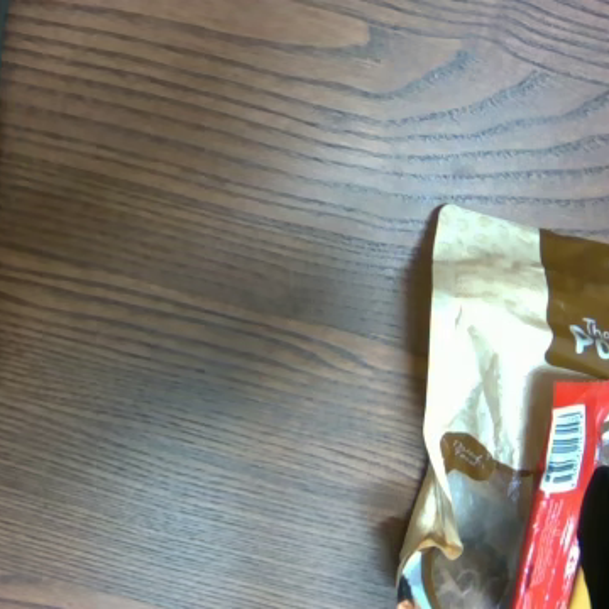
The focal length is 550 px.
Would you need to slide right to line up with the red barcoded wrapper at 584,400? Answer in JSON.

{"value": true}

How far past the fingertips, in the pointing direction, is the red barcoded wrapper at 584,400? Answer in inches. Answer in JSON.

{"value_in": 3.7}

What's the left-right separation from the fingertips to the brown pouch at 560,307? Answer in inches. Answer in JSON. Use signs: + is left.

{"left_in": -4.6}

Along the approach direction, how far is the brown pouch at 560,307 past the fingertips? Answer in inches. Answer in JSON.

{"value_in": 4.7}

